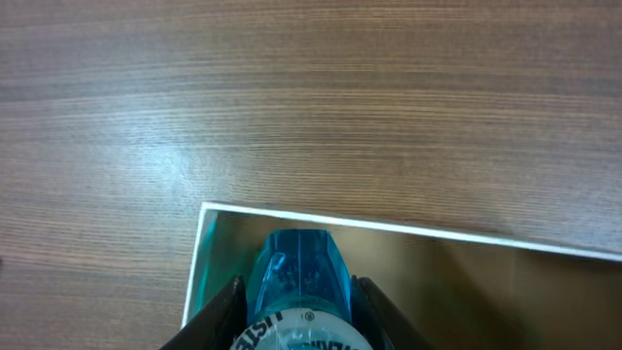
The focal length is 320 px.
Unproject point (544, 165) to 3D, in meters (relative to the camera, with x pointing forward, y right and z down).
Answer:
(0.221, 0.168, -0.006)

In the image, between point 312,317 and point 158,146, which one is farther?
point 158,146

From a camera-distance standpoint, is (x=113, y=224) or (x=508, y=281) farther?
(x=113, y=224)

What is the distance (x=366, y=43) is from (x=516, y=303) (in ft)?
0.708

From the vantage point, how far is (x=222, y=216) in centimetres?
23.8

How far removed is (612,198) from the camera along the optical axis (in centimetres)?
21.5

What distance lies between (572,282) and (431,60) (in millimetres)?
183

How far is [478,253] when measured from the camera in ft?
0.719

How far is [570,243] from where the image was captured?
214 millimetres

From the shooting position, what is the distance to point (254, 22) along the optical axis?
255 mm

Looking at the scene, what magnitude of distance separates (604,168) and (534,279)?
92 millimetres

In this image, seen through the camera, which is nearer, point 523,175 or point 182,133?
point 523,175

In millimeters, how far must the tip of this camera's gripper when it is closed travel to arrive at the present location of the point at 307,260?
12

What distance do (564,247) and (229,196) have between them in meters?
0.240

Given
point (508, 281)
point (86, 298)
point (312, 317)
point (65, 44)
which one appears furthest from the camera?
point (65, 44)

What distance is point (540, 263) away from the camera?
0.215 meters

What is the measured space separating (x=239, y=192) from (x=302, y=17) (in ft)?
0.486

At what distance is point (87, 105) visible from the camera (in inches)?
10.35

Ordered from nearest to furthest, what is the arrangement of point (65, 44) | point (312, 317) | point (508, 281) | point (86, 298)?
point (312, 317)
point (508, 281)
point (86, 298)
point (65, 44)

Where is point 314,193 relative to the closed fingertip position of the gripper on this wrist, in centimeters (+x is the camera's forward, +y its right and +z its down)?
(14.1, 0.5, -2.0)

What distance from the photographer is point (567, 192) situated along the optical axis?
218 mm

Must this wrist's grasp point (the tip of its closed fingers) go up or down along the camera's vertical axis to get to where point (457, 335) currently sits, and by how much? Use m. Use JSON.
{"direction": "down", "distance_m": 0.076}

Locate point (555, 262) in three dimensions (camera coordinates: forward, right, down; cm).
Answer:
(21.4, 17.0, 6.0)

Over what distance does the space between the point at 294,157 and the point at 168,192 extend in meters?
0.103

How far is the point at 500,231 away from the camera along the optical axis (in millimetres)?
219

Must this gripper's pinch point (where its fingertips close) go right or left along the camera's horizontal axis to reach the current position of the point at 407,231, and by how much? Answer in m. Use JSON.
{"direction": "right", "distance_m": 0.071}

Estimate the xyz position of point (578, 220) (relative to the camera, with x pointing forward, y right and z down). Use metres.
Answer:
(0.215, 0.187, 0.032)
